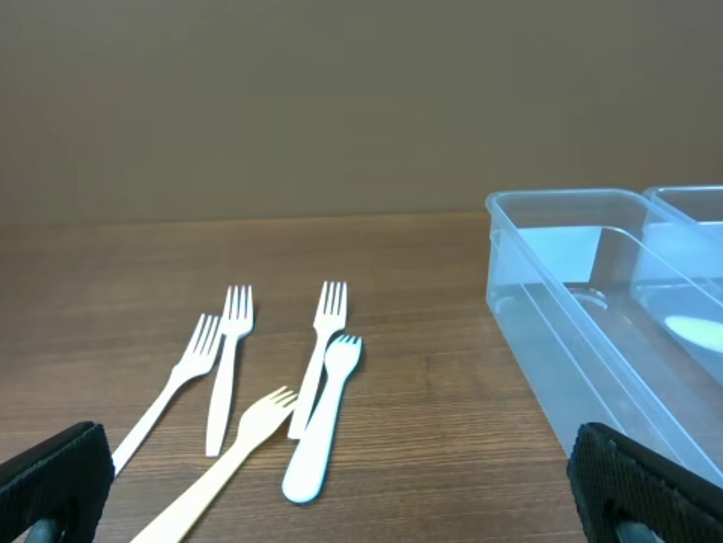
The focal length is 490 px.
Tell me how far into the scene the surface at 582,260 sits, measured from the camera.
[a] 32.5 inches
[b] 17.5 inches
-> [b] 17.5 inches
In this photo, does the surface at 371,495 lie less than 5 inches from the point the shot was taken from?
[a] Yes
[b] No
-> [b] No
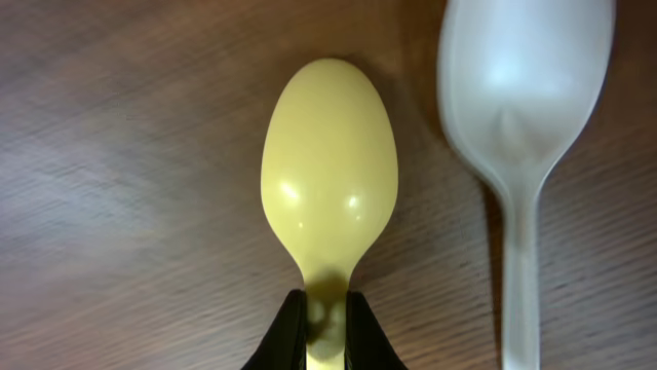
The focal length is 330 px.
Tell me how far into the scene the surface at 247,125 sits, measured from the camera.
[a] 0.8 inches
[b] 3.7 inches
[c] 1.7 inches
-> [b] 3.7 inches
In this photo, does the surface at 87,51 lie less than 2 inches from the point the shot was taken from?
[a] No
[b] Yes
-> [a] No
